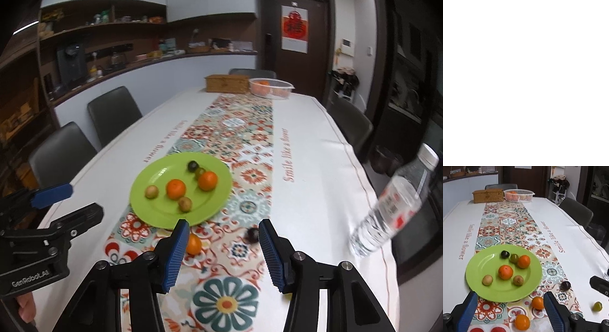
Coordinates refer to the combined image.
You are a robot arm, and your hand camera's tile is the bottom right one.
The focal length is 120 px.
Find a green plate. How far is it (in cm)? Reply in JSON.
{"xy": [481, 286], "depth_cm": 30.3}
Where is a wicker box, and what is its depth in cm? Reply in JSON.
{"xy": [488, 195], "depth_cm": 86.7}
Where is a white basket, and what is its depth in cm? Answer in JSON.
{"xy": [518, 195], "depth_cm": 85.4}
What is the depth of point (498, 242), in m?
0.469
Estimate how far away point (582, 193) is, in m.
1.411
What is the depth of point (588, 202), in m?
1.476
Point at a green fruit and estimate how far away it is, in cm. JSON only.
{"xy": [597, 306], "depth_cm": 24.1}
